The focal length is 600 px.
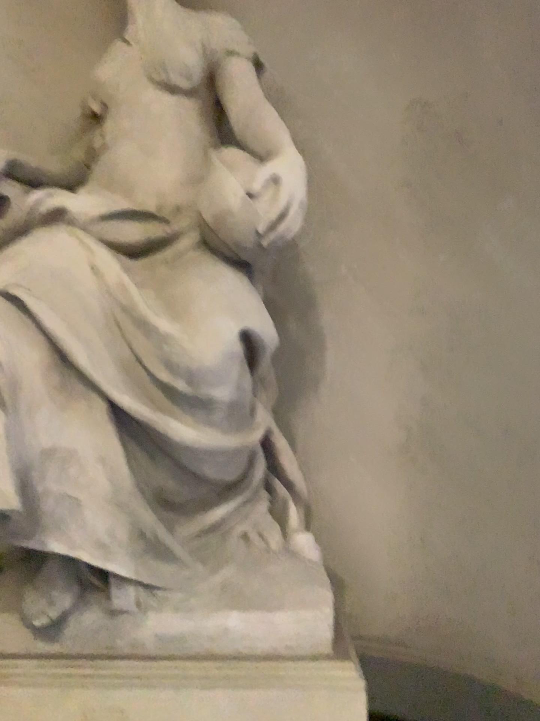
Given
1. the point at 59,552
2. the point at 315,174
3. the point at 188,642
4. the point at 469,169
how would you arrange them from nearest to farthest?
1. the point at 59,552
2. the point at 188,642
3. the point at 469,169
4. the point at 315,174

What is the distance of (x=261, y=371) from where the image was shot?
2365 millimetres

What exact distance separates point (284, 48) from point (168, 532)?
2543mm

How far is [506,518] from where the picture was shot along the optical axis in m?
2.34

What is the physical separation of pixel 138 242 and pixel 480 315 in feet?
4.60

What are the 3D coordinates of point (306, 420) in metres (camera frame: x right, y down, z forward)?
(0.17, 0.30, 2.92)

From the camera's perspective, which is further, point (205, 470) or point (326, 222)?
point (326, 222)

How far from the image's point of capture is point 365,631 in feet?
8.94

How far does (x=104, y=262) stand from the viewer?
1938mm

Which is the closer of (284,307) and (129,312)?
(129,312)

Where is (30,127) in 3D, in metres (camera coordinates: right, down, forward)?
(-1.22, -1.18, 3.06)

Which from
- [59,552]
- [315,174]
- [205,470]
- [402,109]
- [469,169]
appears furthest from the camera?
[315,174]

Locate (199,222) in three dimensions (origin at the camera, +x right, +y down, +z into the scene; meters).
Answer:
(-0.24, -0.45, 2.00)

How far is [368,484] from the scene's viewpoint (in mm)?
2770

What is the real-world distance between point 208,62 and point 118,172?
65cm

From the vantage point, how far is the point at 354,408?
283 centimetres

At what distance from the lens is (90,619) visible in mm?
1905

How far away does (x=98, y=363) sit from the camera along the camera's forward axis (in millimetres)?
1758

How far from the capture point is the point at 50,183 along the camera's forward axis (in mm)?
2916

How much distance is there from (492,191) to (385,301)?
66 cm

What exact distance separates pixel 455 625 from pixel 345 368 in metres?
1.19

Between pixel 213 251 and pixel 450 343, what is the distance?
1134mm

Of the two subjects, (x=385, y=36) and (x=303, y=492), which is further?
(x=385, y=36)
